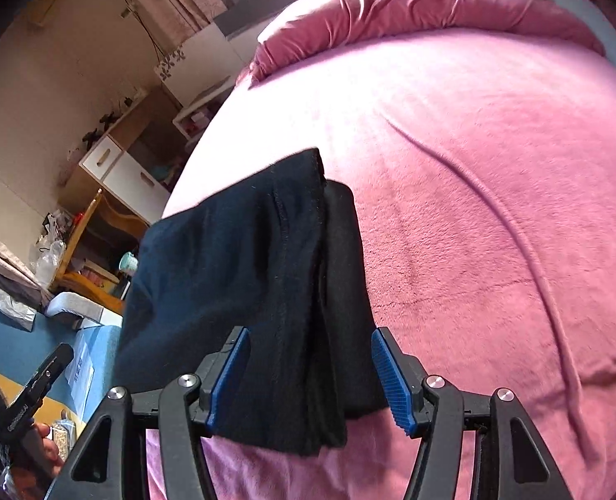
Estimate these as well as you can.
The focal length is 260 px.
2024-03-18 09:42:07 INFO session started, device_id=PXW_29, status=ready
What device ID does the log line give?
PXW_29
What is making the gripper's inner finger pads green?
The pads are blue, not green.
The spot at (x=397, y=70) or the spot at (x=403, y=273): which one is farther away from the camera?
The spot at (x=397, y=70).
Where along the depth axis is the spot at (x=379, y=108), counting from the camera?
0.343 metres.
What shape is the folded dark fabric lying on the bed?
It is folded into a roughly rectangular shape.
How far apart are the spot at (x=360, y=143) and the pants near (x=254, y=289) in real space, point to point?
0.239 metres.
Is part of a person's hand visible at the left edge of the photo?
Yes, at the lower left.
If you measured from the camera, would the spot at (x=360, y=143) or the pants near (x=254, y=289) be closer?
The pants near (x=254, y=289).
